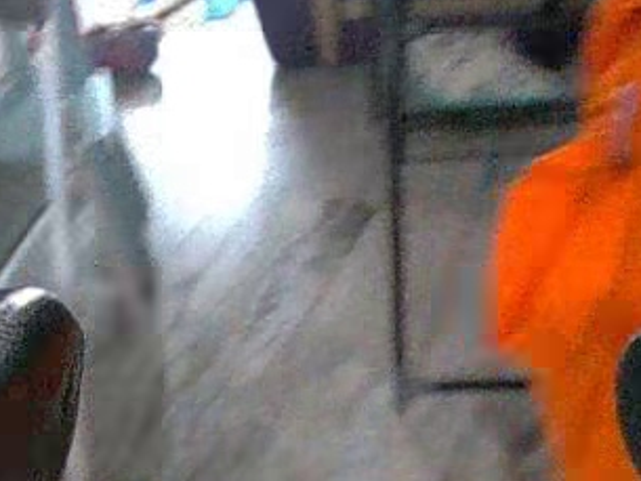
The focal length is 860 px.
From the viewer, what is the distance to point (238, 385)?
115.9 cm

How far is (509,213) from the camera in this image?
1.448 ft

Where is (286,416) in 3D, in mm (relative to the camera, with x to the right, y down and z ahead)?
(-45, 232, 1105)

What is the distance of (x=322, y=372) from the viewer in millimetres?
1165

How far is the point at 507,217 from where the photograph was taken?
0.443 m

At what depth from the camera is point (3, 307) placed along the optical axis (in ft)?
0.290

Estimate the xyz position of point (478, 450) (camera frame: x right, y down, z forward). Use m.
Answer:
(0.192, 0.258, 1.032)

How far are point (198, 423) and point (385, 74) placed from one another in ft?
1.652

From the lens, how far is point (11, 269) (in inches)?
31.08

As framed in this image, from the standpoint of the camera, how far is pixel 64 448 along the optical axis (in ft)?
0.316

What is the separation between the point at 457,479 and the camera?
1.000 m

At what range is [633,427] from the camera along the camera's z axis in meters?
0.101

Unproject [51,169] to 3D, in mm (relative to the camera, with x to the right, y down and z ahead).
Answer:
(-263, -69, 835)
